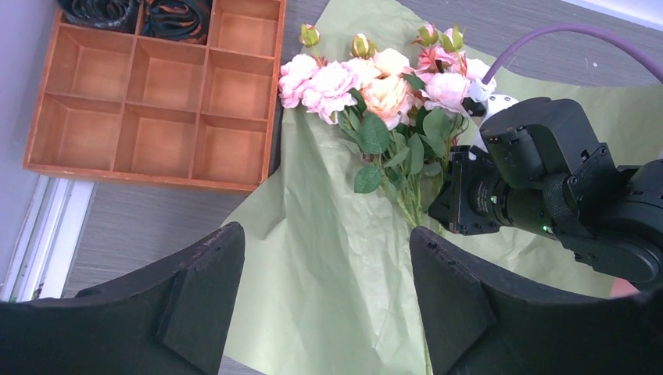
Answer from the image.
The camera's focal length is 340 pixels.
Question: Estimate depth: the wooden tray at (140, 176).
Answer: 14.8 inches.

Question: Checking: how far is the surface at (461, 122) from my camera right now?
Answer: 16.4 inches.

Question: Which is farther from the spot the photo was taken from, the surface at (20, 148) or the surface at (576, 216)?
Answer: The surface at (20, 148).

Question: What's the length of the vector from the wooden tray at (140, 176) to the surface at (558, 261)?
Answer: 21.6 inches.

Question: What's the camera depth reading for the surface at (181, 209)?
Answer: 16.7 inches.

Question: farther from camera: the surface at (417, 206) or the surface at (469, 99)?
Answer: The surface at (417, 206).

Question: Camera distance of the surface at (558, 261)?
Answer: 18.2 inches.

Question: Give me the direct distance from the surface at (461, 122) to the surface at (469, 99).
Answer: 2.5 inches.

